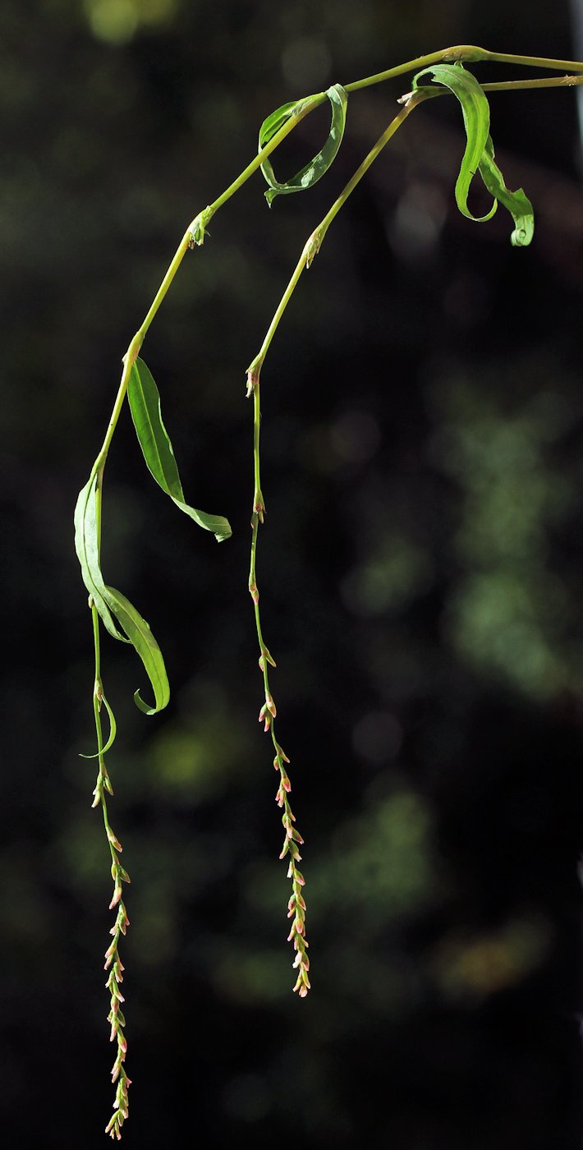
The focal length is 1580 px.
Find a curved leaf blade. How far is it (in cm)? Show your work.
Position in the image: (162, 448)
Opposite edges: (132, 367), (220, 542)
Size in the image = sqrt((220 - 132)^2 + (542 - 367)^2) = 196 px
Actual size: about 3.7 cm
Distance = focal length * actual size / size in the image = 1580 * 3.7 / 196 = 29.8 cm
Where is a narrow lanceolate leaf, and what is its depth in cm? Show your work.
Position in the image: (117, 601)
Opposite edges: (80, 494), (160, 710)
Size in the image = sqrt((160 - 80)^2 + (710 - 494)^2) = 230 px
Actual size: about 4.2 cm
Distance = focal length * actual size / size in the image = 1580 * 4.2 / 230 = 28.9 cm
